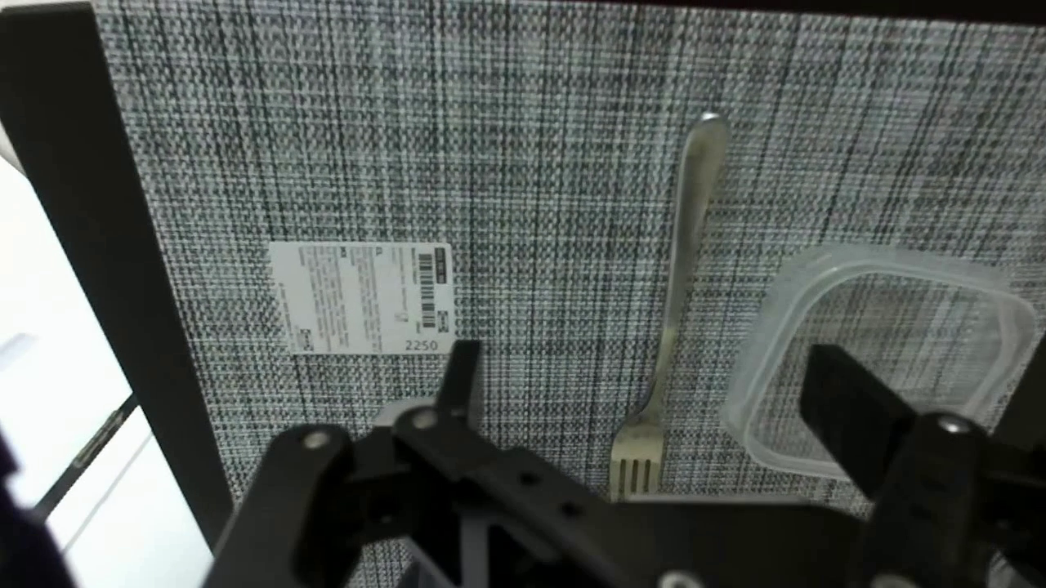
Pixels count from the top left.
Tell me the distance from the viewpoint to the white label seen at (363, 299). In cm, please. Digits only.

21.1

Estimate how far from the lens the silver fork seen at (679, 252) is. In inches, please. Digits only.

8.0

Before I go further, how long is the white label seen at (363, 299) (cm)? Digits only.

6.2

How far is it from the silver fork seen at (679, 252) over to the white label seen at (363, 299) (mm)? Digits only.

111

